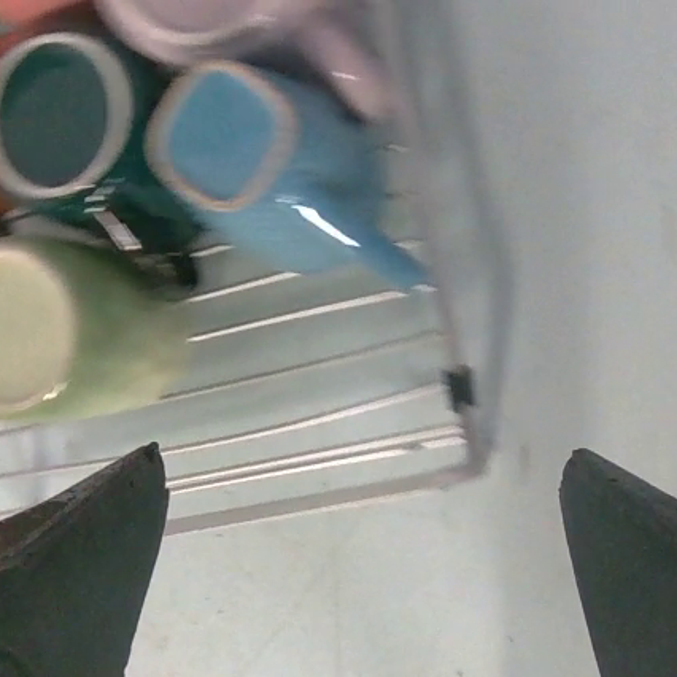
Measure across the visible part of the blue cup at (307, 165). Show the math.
Real size ≈ 7.1 cm
Edge pixels: (259, 256), (340, 105)
Size in pixels = √((340 − 259)² + (256 − 105)²) = 171 px
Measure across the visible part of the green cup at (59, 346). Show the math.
Real size ≈ 7.8 cm
Edge pixels: (58, 241), (61, 419)
Size in pixels = √((61 − 58)² + (419 − 241)²) = 178 px
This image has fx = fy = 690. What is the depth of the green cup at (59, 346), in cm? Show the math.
Depth = focal length × real size ÷ size in pixels = 690 × 7.8 ÷ 178 = 30.2 cm
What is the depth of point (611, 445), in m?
0.367
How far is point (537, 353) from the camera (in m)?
0.373
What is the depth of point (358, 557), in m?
0.403
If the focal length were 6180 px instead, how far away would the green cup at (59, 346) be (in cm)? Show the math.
Depth = focal length × real size ÷ size in pixels = 6180 × 7.8 ÷ 178 = 270.8 cm
